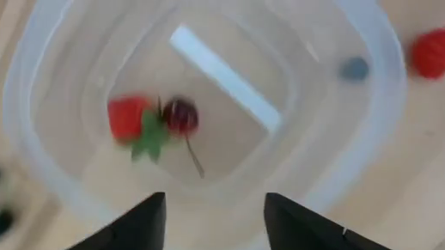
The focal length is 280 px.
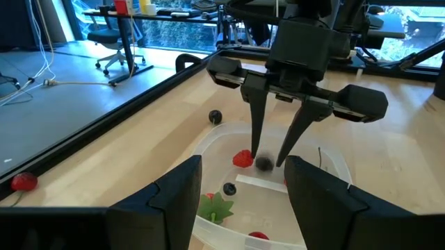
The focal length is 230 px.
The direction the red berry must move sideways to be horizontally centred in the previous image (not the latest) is left.
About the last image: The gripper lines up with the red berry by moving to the left.
